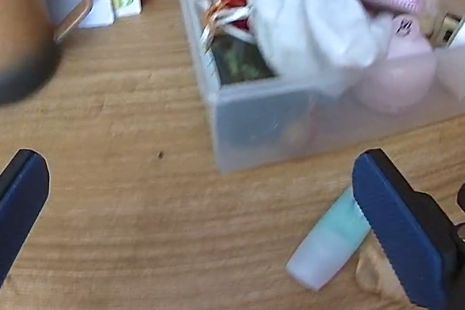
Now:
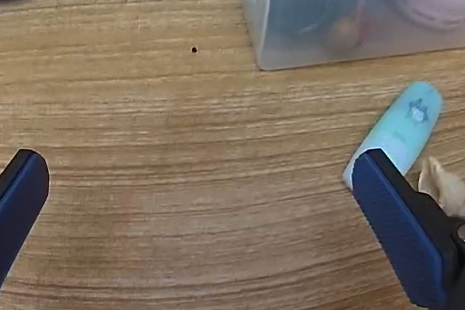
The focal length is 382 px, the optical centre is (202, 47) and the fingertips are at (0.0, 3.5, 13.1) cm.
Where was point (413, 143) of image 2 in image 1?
[353, 237]
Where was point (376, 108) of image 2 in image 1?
[324, 200]
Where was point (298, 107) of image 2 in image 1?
[251, 205]
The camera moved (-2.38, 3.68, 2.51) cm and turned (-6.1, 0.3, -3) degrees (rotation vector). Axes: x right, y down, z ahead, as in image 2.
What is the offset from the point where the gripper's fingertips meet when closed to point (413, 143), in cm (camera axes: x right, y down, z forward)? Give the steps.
Same point in image 1: (353, 237)
Lens distortion: too large to triangulate
Depth by eye ~ 14.5 cm
Right of the camera ~ 9.3 cm
Down from the camera ~ 4.2 cm
Offset = (right, down, depth) - fingertips = (9.3, 4.2, 14.5) - (0.0, 3.5, 13.1) = (9.3, 0.7, 1.4) cm
Would closing now pinch that exact spot? no
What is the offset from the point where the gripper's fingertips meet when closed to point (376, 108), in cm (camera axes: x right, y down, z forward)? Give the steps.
Same point in image 1: (324, 200)
Lens distortion: large, but it mostly cancels out here
Without the rotation = (324, 200) rotated by (6.1, -0.3, 3) degrees = (311, 160)
Parallax in x = 311 - 376 = -65 px
Pixels from centre = 311 - 202 = 109 px
Depth = (focal length * move right - pixels from centre * move ahead) / parallax = (382 * (-2.38) - 109 * 2.51) / (-65) = (-909.16 - 273.59) / (-65) = -1182.75 / (-65) = 18.2 cm
Right of the camera ~ 9.0 cm
Down from the camera ~ 3.2 cm
Offset = (right, down, depth) - fingertips = (9.0, 3.2, 18.2) - (0.0, 3.5, 13.1) = (9.0, -0.3, 5.1) cm
Would closing now pinch that exact spot? no
